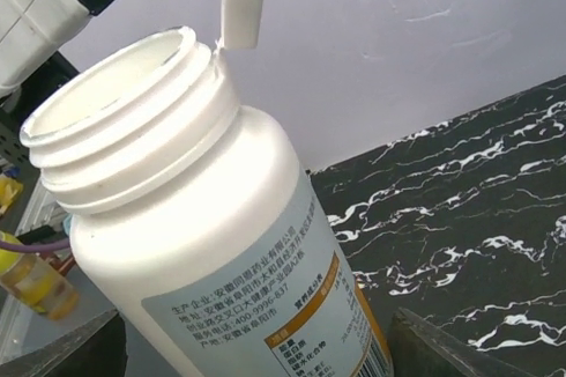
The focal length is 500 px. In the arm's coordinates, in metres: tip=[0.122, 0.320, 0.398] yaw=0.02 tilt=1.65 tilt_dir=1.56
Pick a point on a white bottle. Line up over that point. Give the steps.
White bottle: at (205, 244)
Spot straight below the gripper: (255, 319)
Error right in the picture ~ 0.016 m, ignoring height (the point only appears left of the landing spot because of the viewpoint)
Error up in the picture ~ -0.030 m, ignoring height (the point only appears above the landing spot because of the viewpoint)
Picture right, in the arm's axes = (cos(yaw), sin(yaw)) = (cos(0.02), sin(0.02)) = (1.000, 0.020)
Picture up, in the arm's axes = (-sin(yaw), cos(yaw)) = (-0.020, 1.000)
Move = error right * picture right + error up * picture up = 0.016 * (1.000, 0.020) + (-0.030) * (-0.020, 1.000) = (0.017, -0.030) m
Target = tip + move = (0.122, 0.320) + (0.017, -0.030) = (0.139, 0.290) m
Distance to move = sqrt(0.017**2 + (-0.030)**2) = 0.034 m
Lined up to begin with (within 0.02 m)? 0.034 >= 0.02, so no
